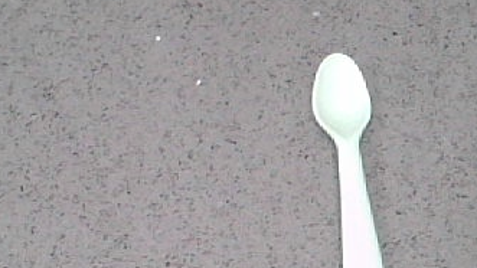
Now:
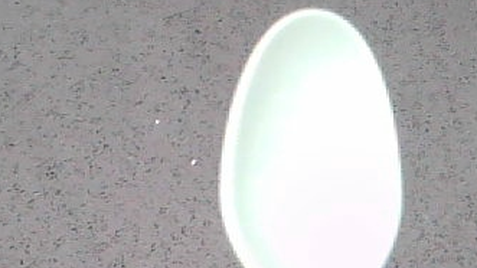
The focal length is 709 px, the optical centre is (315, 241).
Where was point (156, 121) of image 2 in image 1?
[157, 38]
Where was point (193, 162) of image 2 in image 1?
[198, 82]
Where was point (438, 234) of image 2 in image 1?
[458, 157]
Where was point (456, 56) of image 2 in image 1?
out of view
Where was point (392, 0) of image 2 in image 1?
out of view
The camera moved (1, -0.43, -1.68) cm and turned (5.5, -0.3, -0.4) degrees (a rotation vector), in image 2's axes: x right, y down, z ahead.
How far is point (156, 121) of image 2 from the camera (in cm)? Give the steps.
Match in image 1: (157, 38)
Lens distortion: small
Without the rotation = (157, 38) rotated by (-5.5, 0.3, 0.4) degrees = (166, 109)
Shift in y = 109 - 121 = -12 px
Pixels from centre = 109 - 241 = -132 px
Depth = (focal length × move down - pixels from centre × move ahead) / shift = (709 × (-0.43) - (-132) × (-1.68)) / (-12) = (-304.87 - 221.76) / (-12) = -526.63 / (-12) = 43.9 cm
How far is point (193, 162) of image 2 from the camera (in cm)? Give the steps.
Match in image 1: (198, 82)
Lens distortion: small
Without the rotation = (198, 82) rotated by (-5.5, 0.3, 0.4) degrees = (205, 152)
Shift in x = 205 - 193 = 12 px
Pixels from centre = 205 - 315 = -110 px
Depth = (focal length × move right - pixels from centre × move ahead) / shift = (709 × 1 - (-110) × (-1.68)) / 12 = (709 - 184.8) / 12 = 524.2 / 12 = 43.7 cm
